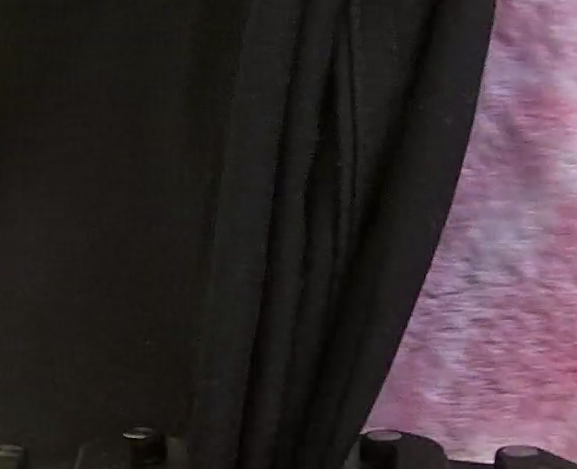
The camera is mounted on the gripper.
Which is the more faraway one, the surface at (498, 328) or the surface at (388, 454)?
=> the surface at (498, 328)
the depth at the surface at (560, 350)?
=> 14.6cm
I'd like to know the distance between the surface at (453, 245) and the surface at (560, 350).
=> 4.8cm
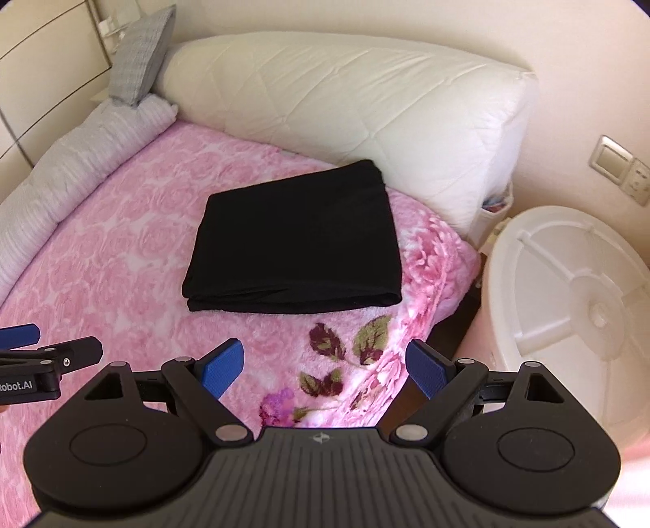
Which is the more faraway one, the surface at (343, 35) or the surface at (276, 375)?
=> the surface at (343, 35)
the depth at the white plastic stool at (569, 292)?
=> 39.9cm
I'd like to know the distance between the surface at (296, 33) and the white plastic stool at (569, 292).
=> 78.0cm
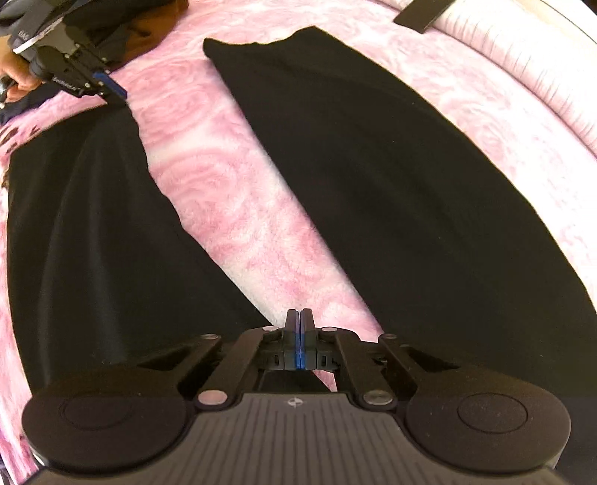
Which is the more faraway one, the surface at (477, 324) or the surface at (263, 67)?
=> the surface at (263, 67)
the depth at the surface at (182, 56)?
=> 30.6cm
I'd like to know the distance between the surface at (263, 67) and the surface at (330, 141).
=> 14.9cm
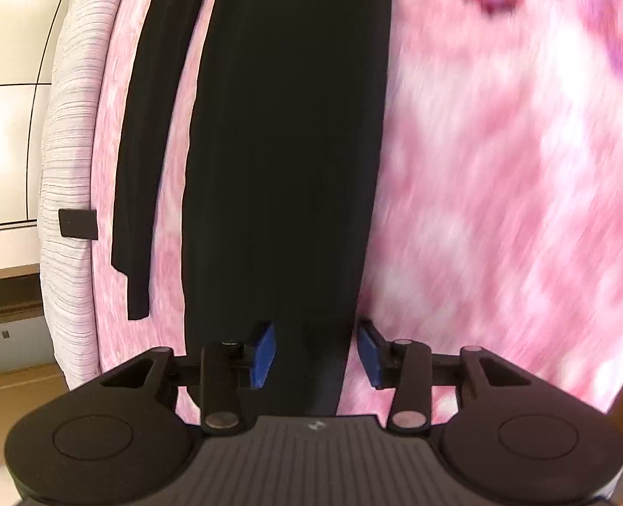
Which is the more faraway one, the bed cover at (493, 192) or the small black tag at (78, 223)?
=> the small black tag
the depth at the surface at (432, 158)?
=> 13.0cm
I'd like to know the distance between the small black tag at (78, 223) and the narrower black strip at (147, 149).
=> 51.6cm
